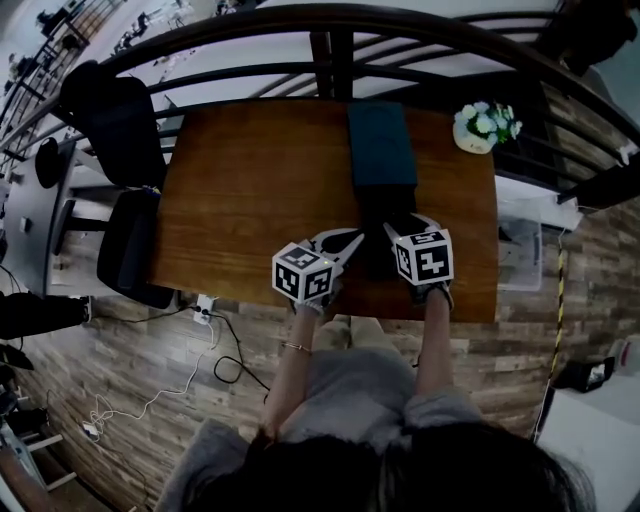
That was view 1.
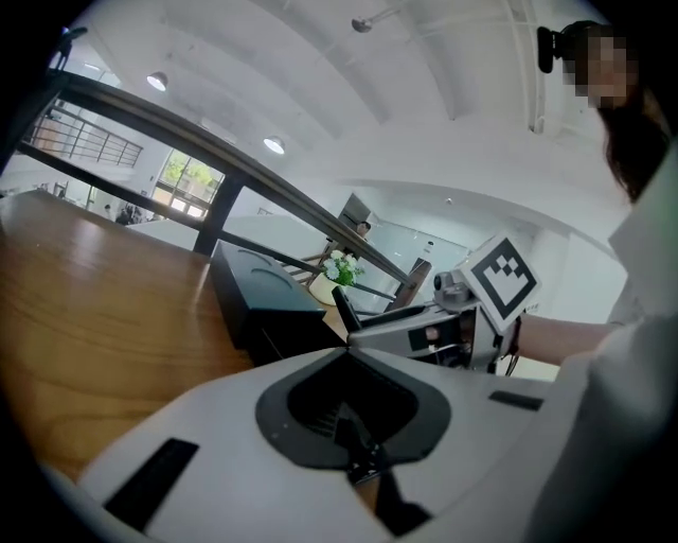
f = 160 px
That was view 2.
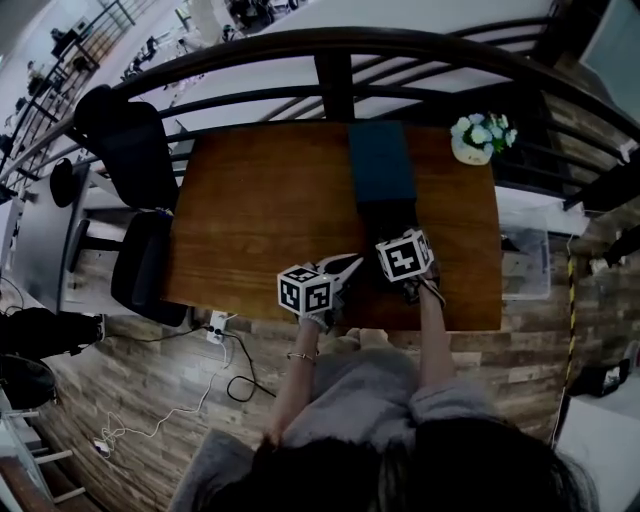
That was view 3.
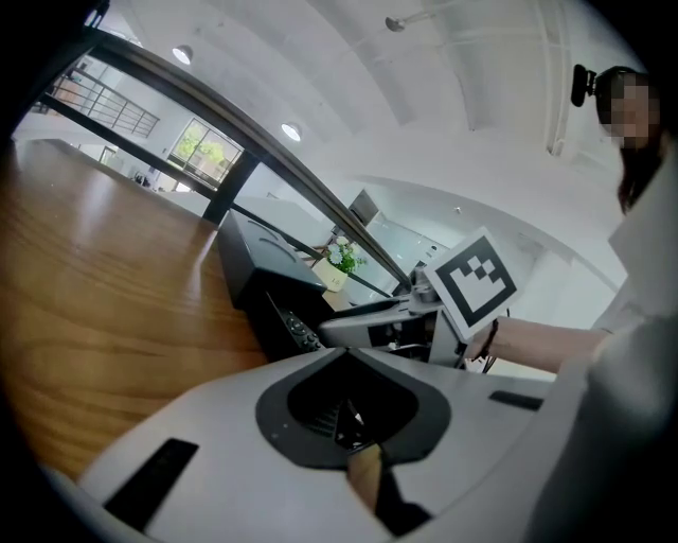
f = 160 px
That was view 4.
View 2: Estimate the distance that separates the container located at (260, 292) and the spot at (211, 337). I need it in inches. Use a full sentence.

From the container located at (260, 292) to the spot at (211, 337) it is 3.5 inches.

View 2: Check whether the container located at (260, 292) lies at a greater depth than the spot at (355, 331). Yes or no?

Yes

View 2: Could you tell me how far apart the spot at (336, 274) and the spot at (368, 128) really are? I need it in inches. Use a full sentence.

The segment joining the spot at (336, 274) and the spot at (368, 128) has a length of 149.0 inches.

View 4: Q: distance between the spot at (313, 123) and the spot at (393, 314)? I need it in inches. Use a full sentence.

distance from the spot at (313, 123) to the spot at (393, 314) is roughly 205.4 inches

